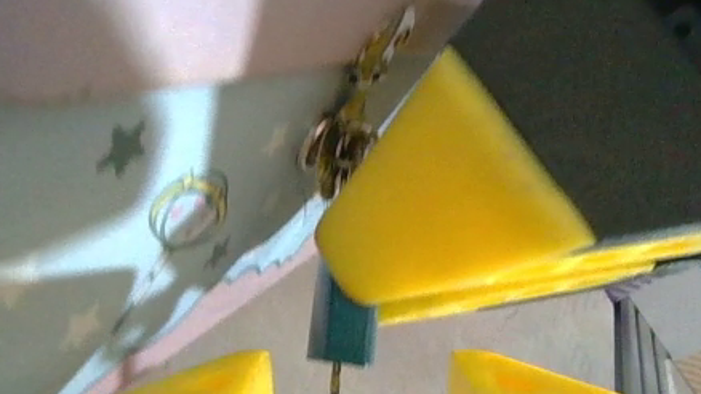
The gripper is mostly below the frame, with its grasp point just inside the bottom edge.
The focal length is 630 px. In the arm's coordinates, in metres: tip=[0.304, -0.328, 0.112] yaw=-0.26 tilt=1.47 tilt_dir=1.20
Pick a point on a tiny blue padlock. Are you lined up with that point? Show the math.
Tiny blue padlock: at (341, 332)
Spot straight below the gripper: below the image
Gap right in the image ≈ -0.001 m
Gap up in the image ≈ 0.009 m
Image right, in the arm's axes = (cos(yaw), sin(yaw)) = (cos(-0.26), sin(-0.26)) = (0.966, -0.257)
Image up, in the arm's axes = (-sin(yaw), cos(yaw)) = (0.257, 0.966)
Move = gap right * image right + gap up * image up = -0.001 * (0.966, -0.257) + 0.009 * (0.257, 0.966) = (0.001, 0.009) m
Target = tip + move = (0.304, -0.328) + (0.001, 0.009) = (0.305, -0.319) m
Length of the move = sqrt(0.001^2 + 0.009^2) = 0.009 m
Lined up (within 0.02 m)? 0.009 < 0.02, so yes
